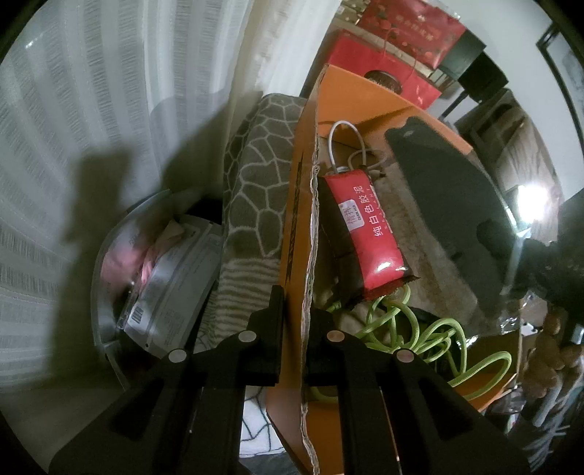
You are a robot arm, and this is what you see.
depth separation point [268, 150] to point [116, 259]: 8.5 cm.
distance between point [129, 146] and point [143, 76]: 9.0 cm.
depth at point [129, 146]: 20.5 cm.
depth to point [257, 233]: 18.9 cm.
point [205, 63] camera range: 19.3 cm.
lens-to-point [143, 76] distance: 14.9 cm.
